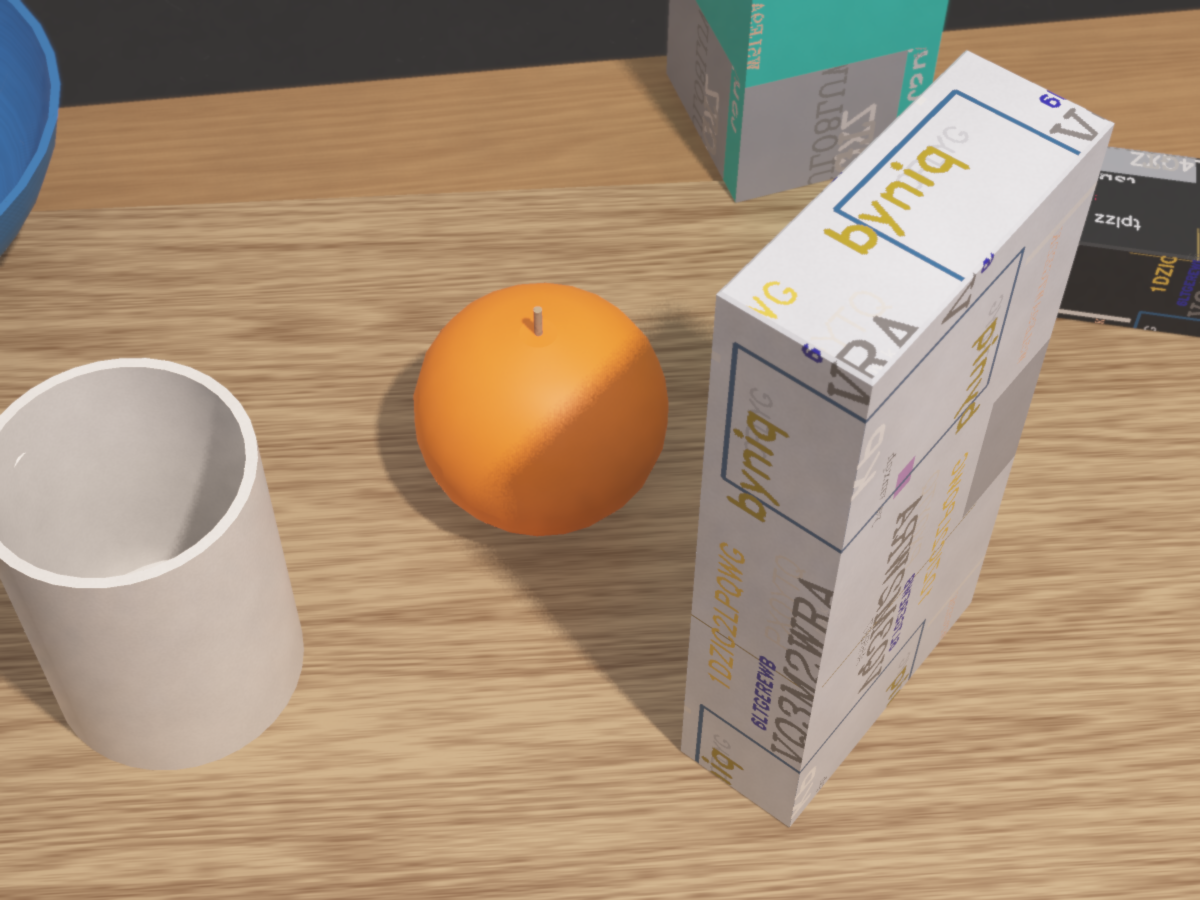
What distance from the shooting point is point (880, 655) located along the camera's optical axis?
1.646 feet

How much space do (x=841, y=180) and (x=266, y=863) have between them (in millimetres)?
253

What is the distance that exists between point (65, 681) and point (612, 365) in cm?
17.5

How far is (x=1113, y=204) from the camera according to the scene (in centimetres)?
61.7

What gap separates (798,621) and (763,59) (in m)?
0.242

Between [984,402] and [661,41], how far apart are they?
160.1 cm

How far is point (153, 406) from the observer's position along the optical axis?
51.3 centimetres

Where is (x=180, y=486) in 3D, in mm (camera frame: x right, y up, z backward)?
(-121, -11, -543)

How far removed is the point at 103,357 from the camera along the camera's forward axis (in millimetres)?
625

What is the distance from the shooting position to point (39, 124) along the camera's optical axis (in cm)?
63.7

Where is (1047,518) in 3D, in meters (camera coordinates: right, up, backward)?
(0.140, -0.021, -0.587)

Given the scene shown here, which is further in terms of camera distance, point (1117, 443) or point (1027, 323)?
point (1117, 443)

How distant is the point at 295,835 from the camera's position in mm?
522

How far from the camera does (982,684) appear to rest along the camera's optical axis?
1.808 ft

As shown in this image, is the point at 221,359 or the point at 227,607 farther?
the point at 221,359

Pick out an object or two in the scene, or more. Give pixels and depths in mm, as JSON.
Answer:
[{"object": "box", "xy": [874, 421], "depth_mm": 380}]

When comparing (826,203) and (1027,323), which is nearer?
(826,203)

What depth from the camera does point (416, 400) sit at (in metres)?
0.558
